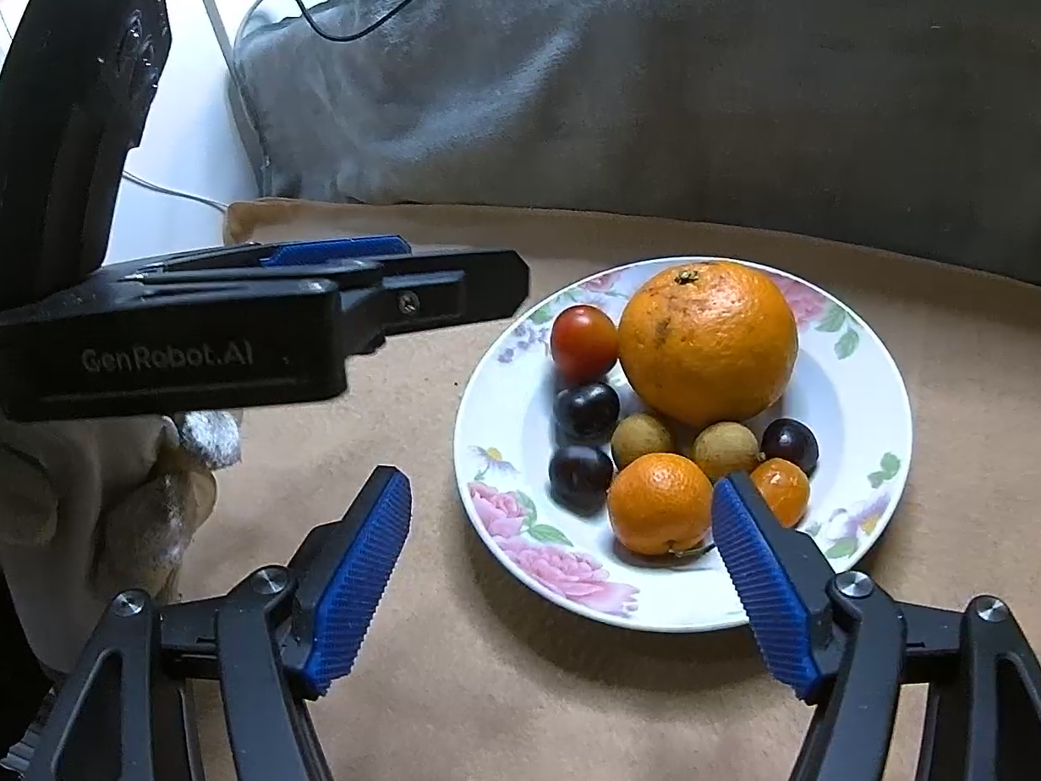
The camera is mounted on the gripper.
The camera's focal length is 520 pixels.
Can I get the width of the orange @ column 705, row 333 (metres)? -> Close to 0.070 metres.
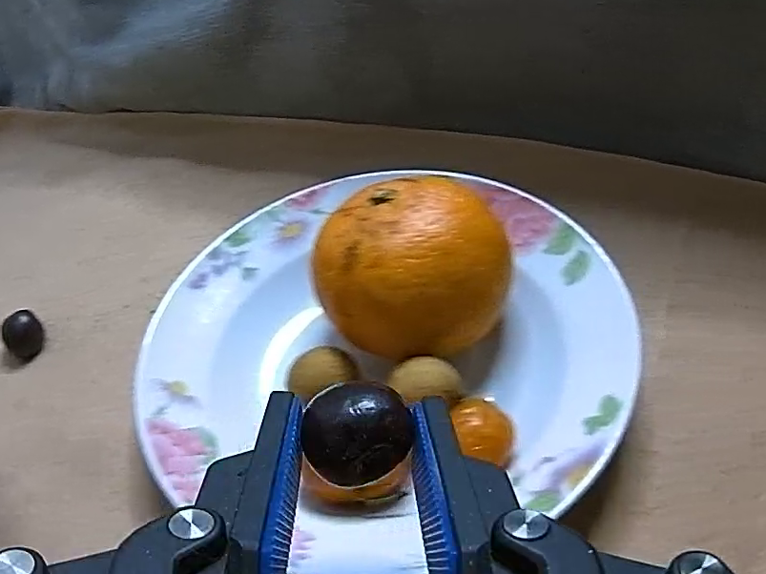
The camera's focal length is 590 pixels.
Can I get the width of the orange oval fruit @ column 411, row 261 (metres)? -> Close to 0.070 metres.
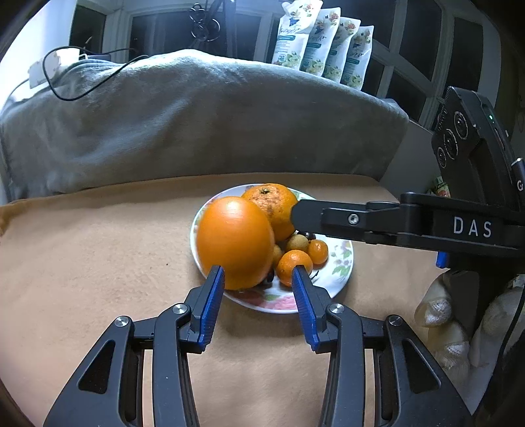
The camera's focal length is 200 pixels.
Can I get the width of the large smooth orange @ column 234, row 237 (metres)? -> Close to 0.062 metres.
